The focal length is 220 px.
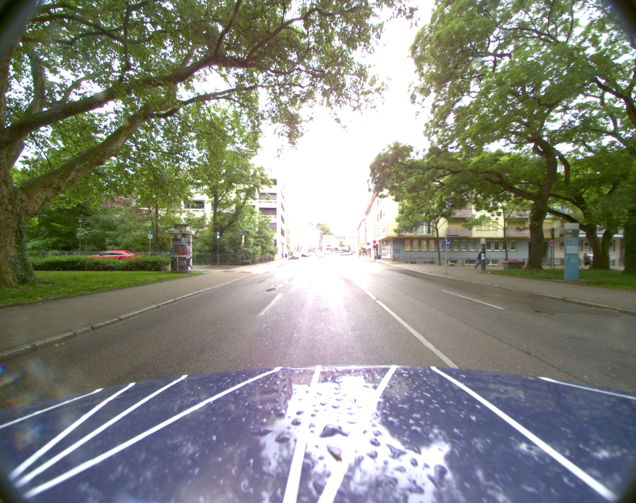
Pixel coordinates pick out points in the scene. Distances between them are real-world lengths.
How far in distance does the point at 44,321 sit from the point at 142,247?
2898cm

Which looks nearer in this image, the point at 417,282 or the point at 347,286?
the point at 347,286

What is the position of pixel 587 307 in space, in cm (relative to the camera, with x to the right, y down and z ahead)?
(822, 163, 686)

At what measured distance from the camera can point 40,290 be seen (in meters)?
7.42

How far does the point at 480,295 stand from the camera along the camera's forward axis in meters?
8.87

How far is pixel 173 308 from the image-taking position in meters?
7.03

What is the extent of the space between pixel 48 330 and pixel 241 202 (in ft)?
70.9

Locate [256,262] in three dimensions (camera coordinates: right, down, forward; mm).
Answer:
(-7455, 957, 26437)

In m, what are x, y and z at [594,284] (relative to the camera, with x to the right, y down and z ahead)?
(11.72, 1.31, 9.53)

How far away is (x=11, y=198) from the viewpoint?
708cm

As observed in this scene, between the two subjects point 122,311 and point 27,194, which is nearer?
point 122,311

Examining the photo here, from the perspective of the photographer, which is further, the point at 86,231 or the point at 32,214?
the point at 86,231

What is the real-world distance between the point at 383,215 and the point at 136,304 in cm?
3538

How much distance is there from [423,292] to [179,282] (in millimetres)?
11854

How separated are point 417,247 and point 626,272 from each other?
23.2 meters

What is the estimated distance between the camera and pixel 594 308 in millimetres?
6673

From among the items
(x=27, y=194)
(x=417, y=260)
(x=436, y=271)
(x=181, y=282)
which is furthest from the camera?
(x=417, y=260)

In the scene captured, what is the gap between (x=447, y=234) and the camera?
33750 millimetres

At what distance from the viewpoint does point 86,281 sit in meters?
9.67

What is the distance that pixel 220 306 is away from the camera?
23.3ft

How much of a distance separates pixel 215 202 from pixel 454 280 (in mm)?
24132

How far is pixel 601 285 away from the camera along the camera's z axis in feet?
30.7

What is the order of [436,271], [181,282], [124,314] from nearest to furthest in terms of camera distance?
1. [124,314]
2. [181,282]
3. [436,271]
